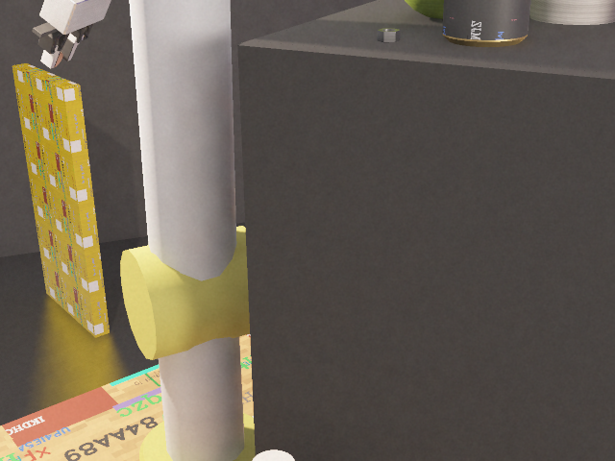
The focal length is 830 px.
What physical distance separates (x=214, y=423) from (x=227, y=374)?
48mm

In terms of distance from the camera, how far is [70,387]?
7.836 feet

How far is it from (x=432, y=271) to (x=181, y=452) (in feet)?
1.162

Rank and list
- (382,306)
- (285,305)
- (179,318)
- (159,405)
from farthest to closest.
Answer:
(159,405), (179,318), (285,305), (382,306)

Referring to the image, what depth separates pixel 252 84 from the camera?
53.4 cm

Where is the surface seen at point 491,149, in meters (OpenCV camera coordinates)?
(0.104, -0.046, 0.471)

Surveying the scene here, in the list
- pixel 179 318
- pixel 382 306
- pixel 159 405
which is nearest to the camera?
pixel 382 306

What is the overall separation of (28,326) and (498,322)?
8.066 ft

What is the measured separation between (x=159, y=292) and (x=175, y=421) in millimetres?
146

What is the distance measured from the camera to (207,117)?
2.050 feet

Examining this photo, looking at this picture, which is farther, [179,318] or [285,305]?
[179,318]

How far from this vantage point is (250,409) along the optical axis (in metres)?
0.900

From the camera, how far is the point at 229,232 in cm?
68.2

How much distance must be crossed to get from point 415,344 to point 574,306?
10.8 centimetres

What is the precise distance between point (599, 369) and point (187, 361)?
13.95 inches

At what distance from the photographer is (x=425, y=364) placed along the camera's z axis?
1.790 ft

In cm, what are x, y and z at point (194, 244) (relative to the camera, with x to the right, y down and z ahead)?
(-9.1, 1.1, 66.5)

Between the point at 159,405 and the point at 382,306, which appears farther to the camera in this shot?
the point at 159,405

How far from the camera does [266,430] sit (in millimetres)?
639

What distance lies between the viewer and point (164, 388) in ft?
2.430

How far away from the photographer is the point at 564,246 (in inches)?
18.54

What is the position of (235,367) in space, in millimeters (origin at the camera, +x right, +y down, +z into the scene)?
(-64, 122, 740)
